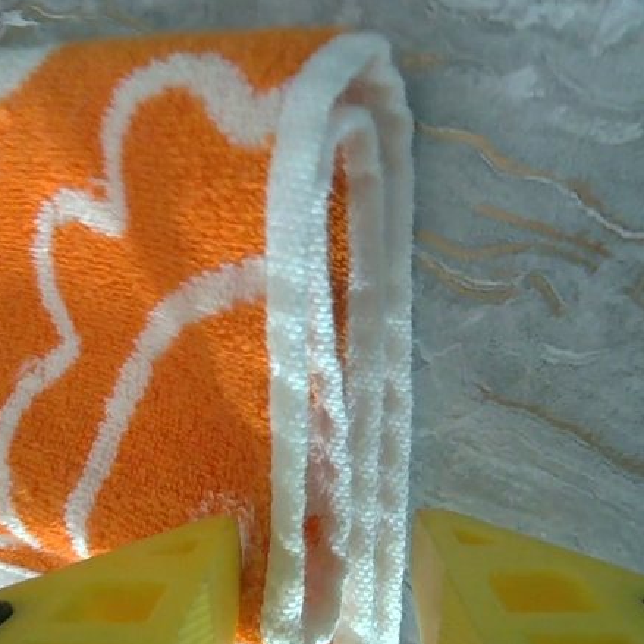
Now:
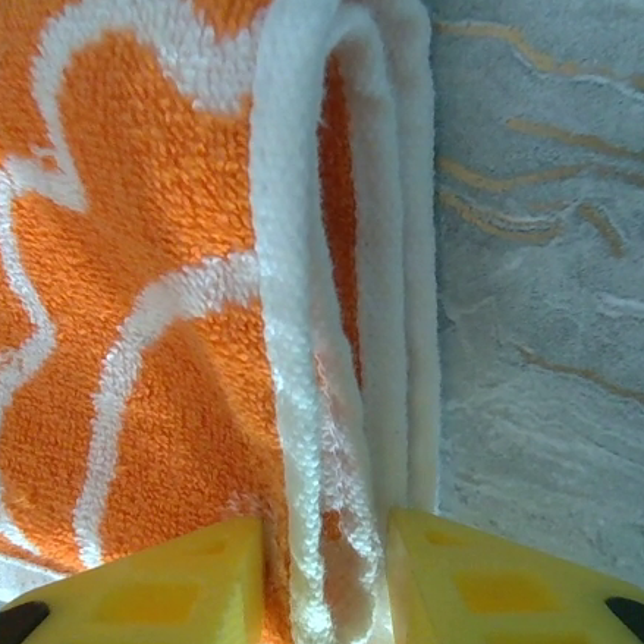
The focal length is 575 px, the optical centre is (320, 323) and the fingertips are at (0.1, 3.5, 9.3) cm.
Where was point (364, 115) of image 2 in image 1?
[359, 188]
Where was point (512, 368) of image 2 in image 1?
[473, 403]
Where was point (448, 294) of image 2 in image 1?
[423, 339]
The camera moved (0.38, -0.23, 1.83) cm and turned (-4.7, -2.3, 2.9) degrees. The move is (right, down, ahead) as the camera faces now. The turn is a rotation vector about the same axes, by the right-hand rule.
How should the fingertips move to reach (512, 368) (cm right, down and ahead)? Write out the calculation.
Same point in image 1: (473, 403)
Lens distortion: small
Without the rotation = (473, 403) rotated by (4.7, 2.3, -2.9) degrees = (499, 348)
Parallax in y = 348 - 368 = -20 px
Pixels from centre = 348 - 323 = 25 px
Depth = (focal length * move down - pixels from centre * move ahead) / parallax = (575 * (-0.23) - 25 * 1.83) / (-20) = (-132.25 - 45.75) / (-20) = -178 / (-20) = 8.9 cm
Right of the camera = (x - centre x) * depth / focal length = (512 - 320) * 8.9 / 575 = 3.0 cm
Down from the camera = (y - centre y) * depth / focal length = (368 - 323) * 8.9 / 575 = 0.7 cm
From the fingertips = (right, down, depth) - fingertips = (3.0, 0.7, 8.9) - (0.1, 3.5, 9.3) = (2.9, -2.8, -0.4) cm
Is that point where the fingertips would close? no
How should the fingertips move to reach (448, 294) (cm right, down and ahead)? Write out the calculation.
Same point in image 1: (423, 339)
Lens distortion: small
Without the rotation = (423, 339) rotated by (4.7, 2.3, -2.9) degrees = (447, 286)
Parallax in y = 286 - 294 = -8 px, too small to triangulate
Estimated depth: about 8.6 cm
Right of the camera = (x - centre x) * depth / focal length = (448 - 320) * 8.6 / 575 = 1.9 cm
Down from the camera = (y - centre y) * depth / focal length = (294 - 323) * 8.6 / 575 = -0.4 cm
From the fingertips = (right, down, depth) - fingertips = (1.9, -0.4, 8.6) - (0.1, 3.5, 9.3) = (1.8, -3.9, -0.7) cm
Is that point where the fingertips would close? no
